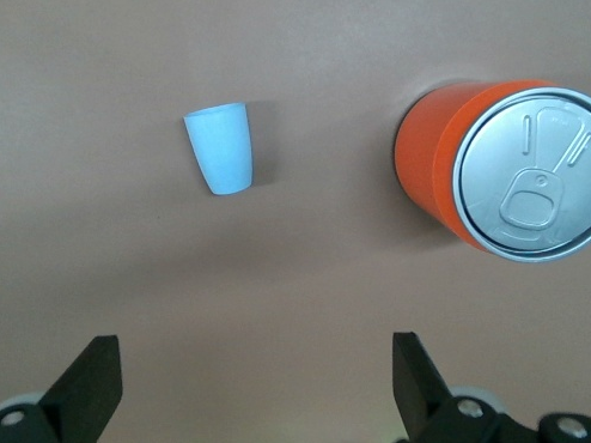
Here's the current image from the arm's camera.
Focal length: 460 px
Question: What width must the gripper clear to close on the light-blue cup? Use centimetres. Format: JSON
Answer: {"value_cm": 6.8}

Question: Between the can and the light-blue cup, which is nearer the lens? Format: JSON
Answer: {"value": "can"}

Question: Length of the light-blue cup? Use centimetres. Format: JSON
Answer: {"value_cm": 11.0}

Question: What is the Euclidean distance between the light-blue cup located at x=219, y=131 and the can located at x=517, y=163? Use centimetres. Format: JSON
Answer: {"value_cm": 32.6}

